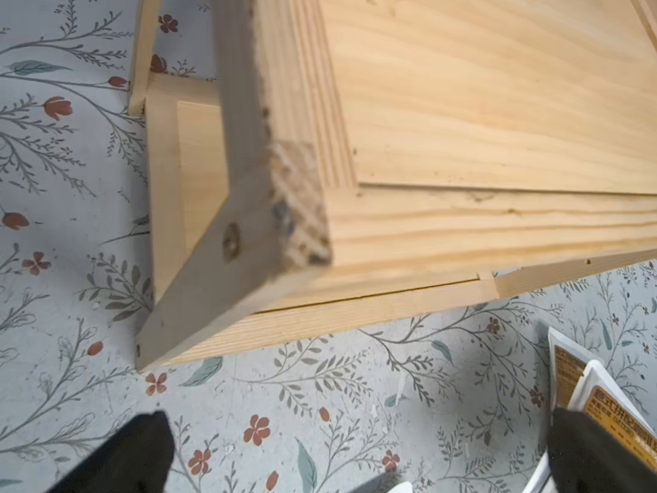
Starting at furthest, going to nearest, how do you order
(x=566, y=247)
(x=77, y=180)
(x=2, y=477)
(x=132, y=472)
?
1. (x=77, y=180)
2. (x=2, y=477)
3. (x=566, y=247)
4. (x=132, y=472)

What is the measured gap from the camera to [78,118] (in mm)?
269

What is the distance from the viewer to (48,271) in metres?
0.242

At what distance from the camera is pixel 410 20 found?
11.6cm

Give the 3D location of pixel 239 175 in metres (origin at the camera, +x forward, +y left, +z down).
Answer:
(0.071, 0.015, -0.012)

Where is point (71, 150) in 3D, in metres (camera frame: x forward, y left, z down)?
(0.263, 0.162, -0.058)

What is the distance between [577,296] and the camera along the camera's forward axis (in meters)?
0.469

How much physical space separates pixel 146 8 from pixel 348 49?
158 millimetres

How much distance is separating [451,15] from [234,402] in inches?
9.38

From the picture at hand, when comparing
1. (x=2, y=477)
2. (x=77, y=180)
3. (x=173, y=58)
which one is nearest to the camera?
(x=2, y=477)

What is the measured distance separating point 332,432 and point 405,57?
0.250 m

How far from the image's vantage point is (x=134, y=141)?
11.12 inches

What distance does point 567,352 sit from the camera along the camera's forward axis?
412mm

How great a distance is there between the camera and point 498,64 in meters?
0.134

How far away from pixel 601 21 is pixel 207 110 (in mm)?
252

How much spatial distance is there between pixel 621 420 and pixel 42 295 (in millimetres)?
455

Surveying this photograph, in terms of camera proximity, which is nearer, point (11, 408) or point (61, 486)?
point (61, 486)

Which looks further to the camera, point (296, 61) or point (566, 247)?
point (566, 247)

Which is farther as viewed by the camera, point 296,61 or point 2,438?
point 2,438

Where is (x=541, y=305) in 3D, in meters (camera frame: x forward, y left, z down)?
(0.435, -0.236, 0.059)

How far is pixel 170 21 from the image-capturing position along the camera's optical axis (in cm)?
31.8

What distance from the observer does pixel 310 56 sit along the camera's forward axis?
0.081 m
